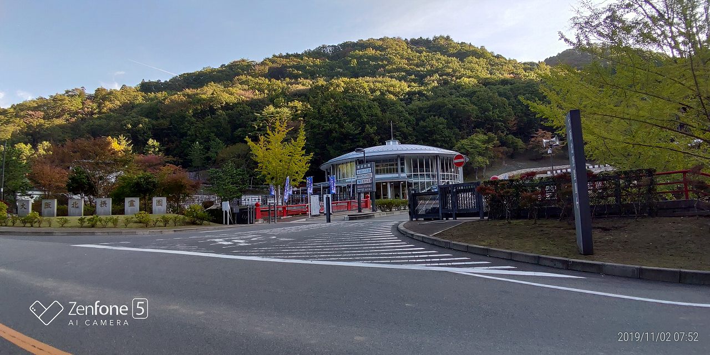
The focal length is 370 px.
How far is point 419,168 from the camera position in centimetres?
4288

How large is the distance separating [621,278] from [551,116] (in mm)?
5939

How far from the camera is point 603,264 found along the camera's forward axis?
6.59 m

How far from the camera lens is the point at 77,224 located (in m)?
18.6

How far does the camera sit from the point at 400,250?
29.6 feet

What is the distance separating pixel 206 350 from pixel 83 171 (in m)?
31.0

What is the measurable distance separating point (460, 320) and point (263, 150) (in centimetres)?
3418

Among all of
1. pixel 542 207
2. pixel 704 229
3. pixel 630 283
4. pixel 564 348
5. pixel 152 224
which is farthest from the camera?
pixel 152 224

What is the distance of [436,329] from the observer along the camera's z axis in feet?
12.2

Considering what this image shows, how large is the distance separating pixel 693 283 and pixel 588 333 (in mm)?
3742

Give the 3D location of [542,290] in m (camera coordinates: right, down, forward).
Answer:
(2.64, 1.60, 5.25)

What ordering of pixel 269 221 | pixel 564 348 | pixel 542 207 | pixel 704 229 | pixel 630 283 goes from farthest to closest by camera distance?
1. pixel 269 221
2. pixel 542 207
3. pixel 704 229
4. pixel 630 283
5. pixel 564 348

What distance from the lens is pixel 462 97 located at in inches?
2424

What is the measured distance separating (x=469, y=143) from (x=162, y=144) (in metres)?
49.1

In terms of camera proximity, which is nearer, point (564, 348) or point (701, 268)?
point (564, 348)

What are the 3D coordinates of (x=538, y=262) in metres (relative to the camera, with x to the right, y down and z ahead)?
(3.62, 1.68, 7.34)

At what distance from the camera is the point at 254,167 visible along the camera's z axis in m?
55.7

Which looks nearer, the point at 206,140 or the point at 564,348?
the point at 564,348

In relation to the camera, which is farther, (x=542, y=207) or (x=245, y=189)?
(x=245, y=189)

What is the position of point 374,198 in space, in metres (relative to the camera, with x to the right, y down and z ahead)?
(1.39, 1.51, 27.03)

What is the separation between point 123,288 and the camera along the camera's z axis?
18.2 feet

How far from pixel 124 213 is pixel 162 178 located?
11.6 feet

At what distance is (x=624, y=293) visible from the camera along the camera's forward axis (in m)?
5.20
